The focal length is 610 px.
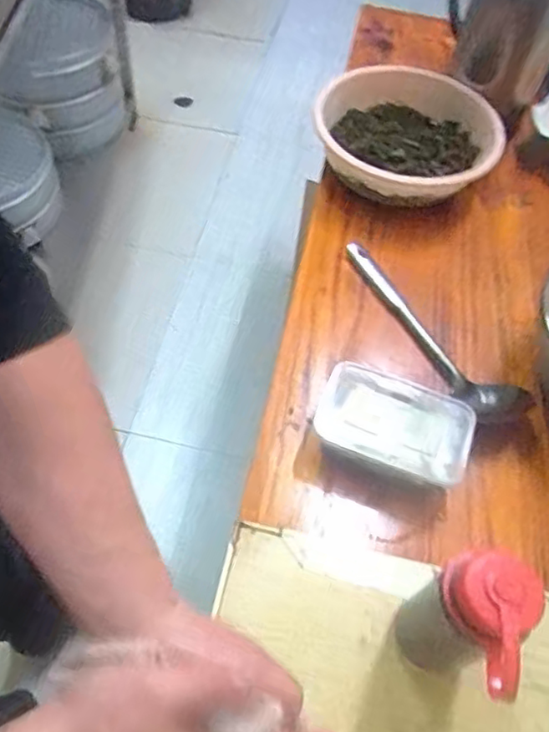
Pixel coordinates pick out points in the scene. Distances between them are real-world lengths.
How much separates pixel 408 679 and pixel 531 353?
0.453 metres

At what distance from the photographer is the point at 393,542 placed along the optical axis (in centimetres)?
67.4

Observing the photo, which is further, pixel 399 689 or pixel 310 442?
pixel 310 442

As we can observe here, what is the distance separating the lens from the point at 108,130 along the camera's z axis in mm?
1718

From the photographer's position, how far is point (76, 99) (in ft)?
5.389

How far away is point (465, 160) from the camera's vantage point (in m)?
1.009

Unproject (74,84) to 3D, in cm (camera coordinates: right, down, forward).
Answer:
(-54.4, -76.4, 164.1)

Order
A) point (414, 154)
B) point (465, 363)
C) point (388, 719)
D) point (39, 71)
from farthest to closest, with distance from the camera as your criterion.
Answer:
point (39, 71) → point (414, 154) → point (465, 363) → point (388, 719)

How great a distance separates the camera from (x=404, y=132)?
1034mm

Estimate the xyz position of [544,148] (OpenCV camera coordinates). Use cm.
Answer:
(46.6, -37.7, 109.5)

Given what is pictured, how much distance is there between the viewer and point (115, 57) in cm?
166.5

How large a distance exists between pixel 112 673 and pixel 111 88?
5.592 feet

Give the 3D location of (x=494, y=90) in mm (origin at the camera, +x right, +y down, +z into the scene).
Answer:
(386, -486, 1111)

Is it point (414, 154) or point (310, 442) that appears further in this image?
point (414, 154)

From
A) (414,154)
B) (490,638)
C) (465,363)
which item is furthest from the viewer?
(414,154)

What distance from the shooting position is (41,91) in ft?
5.286

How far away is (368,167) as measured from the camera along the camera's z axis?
2.908 ft

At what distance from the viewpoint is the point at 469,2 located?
1187mm

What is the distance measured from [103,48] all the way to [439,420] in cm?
146.4

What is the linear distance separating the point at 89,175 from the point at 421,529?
4.700 feet

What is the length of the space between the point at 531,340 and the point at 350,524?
0.363m

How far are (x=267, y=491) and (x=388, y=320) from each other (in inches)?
12.22

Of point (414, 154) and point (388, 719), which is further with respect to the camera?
point (414, 154)
